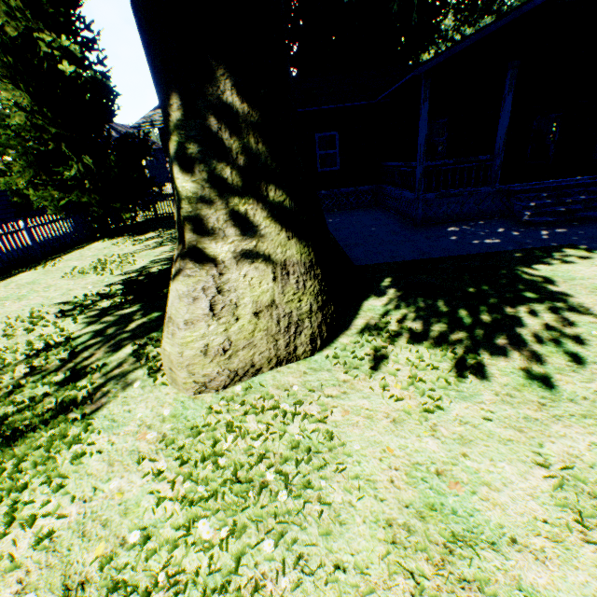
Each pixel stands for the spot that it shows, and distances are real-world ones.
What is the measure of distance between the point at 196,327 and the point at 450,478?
2.98 meters

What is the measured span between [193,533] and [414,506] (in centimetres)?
175

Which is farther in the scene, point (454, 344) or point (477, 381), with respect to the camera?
point (454, 344)

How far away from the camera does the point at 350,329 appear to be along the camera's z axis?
15.8ft

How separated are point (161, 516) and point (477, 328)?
451 cm

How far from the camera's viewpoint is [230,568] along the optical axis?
2062 mm

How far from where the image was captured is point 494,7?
52375mm

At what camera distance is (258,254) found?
12.0 feet

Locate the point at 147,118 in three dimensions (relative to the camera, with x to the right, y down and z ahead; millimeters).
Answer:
(-6604, -7872, 13086)

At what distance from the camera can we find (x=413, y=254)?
7.88 metres

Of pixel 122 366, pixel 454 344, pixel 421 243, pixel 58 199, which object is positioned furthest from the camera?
pixel 58 199

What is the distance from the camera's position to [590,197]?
9.34 meters

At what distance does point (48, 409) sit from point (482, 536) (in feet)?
15.5

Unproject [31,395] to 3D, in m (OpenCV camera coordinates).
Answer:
(-3.63, 1.32, 4.05)

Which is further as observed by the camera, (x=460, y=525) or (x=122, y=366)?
(x=122, y=366)

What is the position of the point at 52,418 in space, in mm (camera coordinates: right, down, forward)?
(-2985, 1456, 3625)

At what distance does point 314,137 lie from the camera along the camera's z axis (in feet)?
45.0

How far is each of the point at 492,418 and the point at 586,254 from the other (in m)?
6.19

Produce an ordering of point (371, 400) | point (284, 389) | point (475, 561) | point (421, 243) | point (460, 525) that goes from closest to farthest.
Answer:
point (475, 561) < point (460, 525) < point (371, 400) < point (284, 389) < point (421, 243)

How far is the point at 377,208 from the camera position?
14727 mm

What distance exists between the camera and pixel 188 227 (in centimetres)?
353

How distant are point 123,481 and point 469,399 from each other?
3.59 meters

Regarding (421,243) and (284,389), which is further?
(421,243)
